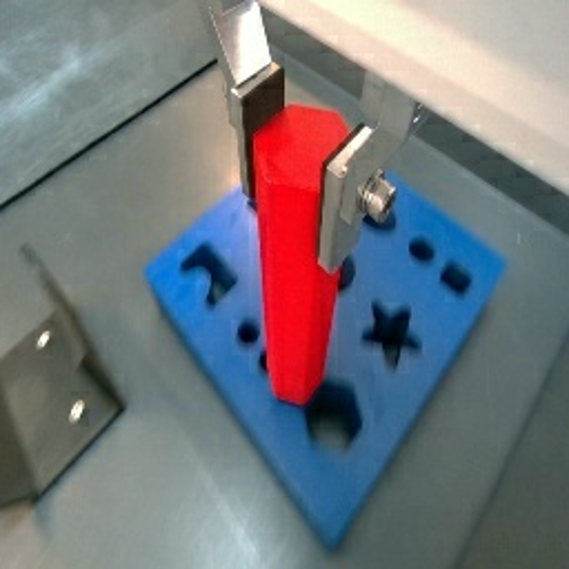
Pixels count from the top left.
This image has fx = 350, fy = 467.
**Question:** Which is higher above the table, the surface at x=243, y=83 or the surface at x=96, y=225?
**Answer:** the surface at x=243, y=83

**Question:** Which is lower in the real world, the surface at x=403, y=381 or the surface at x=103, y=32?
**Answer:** the surface at x=403, y=381

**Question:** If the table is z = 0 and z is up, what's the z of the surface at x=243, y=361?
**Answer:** 4.9 centimetres

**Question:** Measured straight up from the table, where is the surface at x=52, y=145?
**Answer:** 2.0 centimetres

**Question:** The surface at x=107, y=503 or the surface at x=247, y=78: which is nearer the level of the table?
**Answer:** the surface at x=107, y=503

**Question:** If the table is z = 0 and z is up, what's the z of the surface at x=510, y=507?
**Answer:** 1.9 centimetres

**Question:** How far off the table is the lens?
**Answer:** 29.0 centimetres

